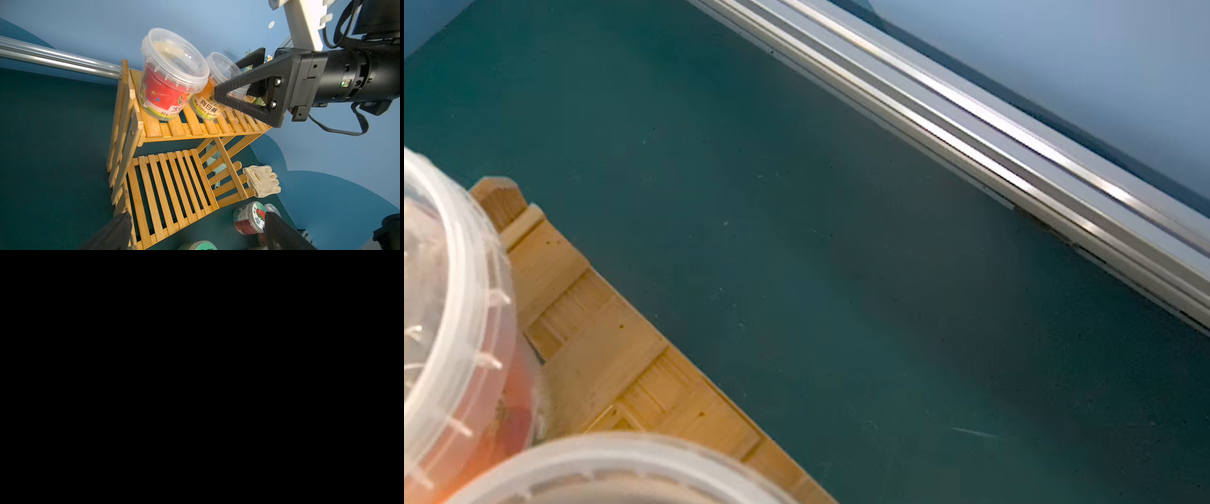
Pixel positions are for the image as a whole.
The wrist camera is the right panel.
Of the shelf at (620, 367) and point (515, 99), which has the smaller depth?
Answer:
The shelf at (620, 367), I think.
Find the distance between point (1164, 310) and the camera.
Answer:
Looks like 0.487 m.
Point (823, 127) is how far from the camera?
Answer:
Point (823, 127) sits about 0.547 m away.
